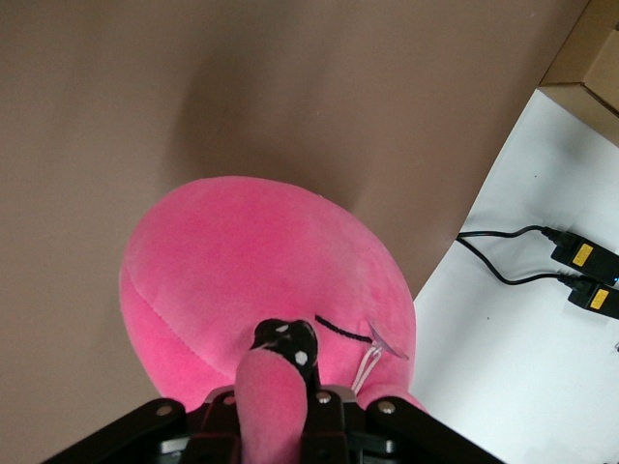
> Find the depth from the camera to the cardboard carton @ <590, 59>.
39.5 cm.
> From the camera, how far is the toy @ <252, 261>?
16.6 cm.
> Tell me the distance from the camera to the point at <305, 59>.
37.4 cm.
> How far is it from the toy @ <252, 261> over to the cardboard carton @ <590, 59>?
44.2 cm.
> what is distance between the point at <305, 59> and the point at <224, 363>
32.3 cm.
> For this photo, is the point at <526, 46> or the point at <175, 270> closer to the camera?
The point at <175, 270>.
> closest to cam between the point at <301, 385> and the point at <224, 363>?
The point at <301, 385>.
